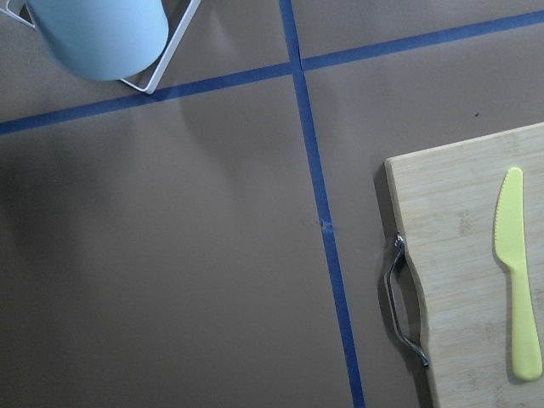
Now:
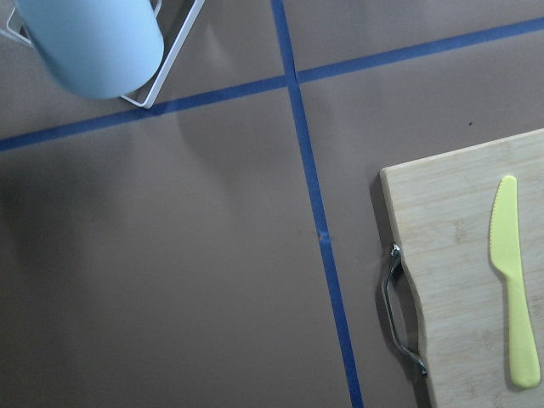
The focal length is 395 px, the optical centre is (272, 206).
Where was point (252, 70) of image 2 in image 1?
[257, 56]
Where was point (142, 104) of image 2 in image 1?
[144, 89]
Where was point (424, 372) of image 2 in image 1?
[425, 364]
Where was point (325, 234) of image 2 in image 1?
[328, 223]
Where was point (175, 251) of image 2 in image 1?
[176, 239]
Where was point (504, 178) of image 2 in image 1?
[510, 169]
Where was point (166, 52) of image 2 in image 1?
[169, 36]
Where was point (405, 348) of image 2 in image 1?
[407, 339]
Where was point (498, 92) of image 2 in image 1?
[505, 83]
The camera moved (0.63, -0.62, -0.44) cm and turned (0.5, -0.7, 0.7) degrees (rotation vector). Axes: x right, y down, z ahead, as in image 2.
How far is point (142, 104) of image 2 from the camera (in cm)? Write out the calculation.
In image 1: (144, 89)
Lens distortion: small
With the camera's turn undone = (144, 89) rotated by (-0.5, 0.7, -0.7) degrees = (148, 95)
Parallax in y = 95 − 104 = -9 px, too small to triangulate
Estimated depth ≈ 32.3 cm
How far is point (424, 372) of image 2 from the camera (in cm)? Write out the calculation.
In image 1: (425, 364)
Lens distortion: small
With the camera's turn undone = (425, 364) rotated by (-0.5, 0.7, -0.7) degrees = (433, 367)
Parallax in x = 433 − 424 = 9 px, too small to triangulate
Estimated depth ≈ 33.2 cm
